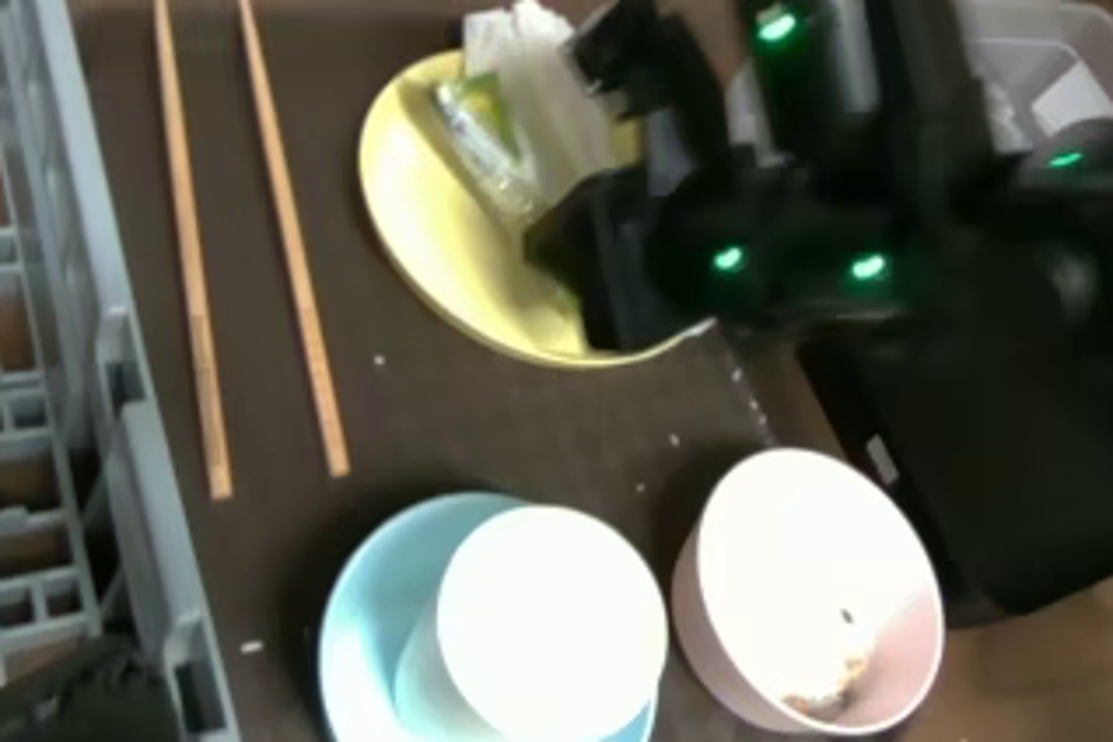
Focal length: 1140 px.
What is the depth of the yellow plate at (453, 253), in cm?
53.0
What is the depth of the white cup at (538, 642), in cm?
35.4
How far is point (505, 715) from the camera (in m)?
0.334
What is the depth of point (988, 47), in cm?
73.9
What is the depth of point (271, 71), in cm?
52.5
